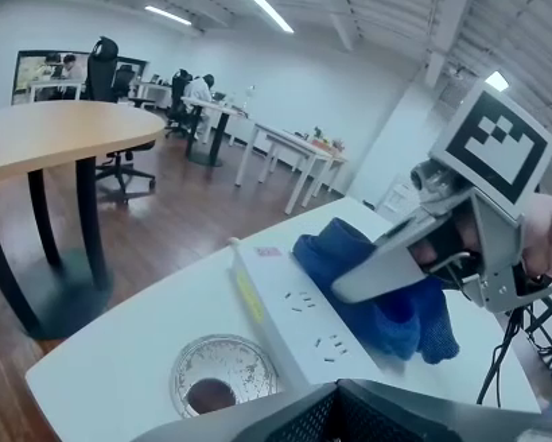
- depth reading for the spot at pixel column 443, row 264 (cm): 10
- the cloth at column 399, row 329 camera distance (cm): 11
- point-to-point distance the spot at pixel column 261, row 334–the spot at pixel column 364, row 351 (cm): 7
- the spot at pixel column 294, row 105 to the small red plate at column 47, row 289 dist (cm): not visible
- the power strip at column 291, row 311 camera depth (cm): 13
